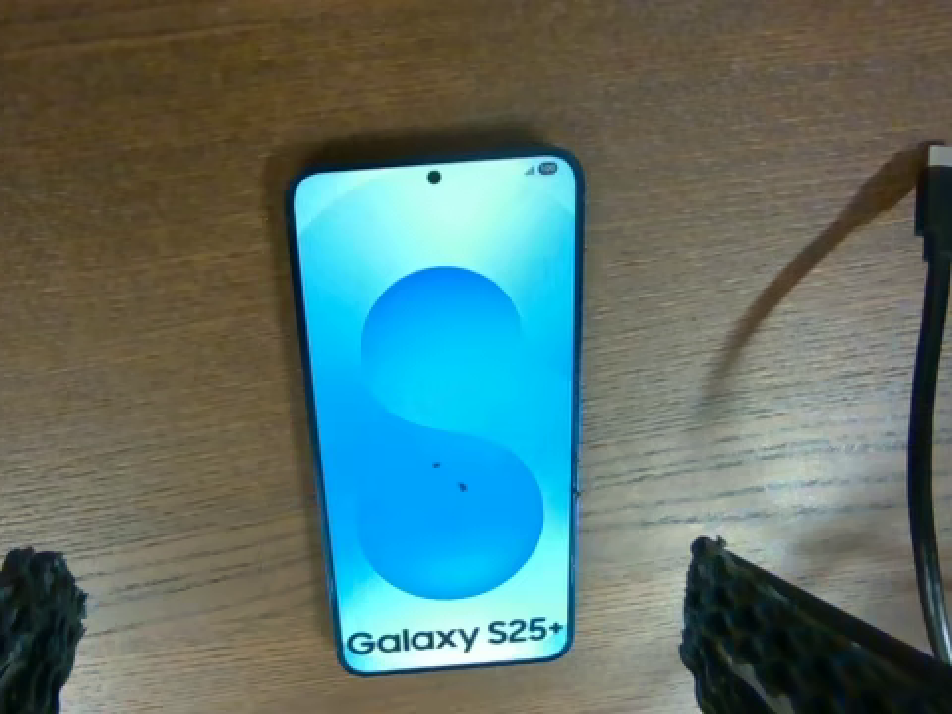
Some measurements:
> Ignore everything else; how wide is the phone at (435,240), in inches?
2.9 inches
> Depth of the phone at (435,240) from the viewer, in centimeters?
16.5 centimeters
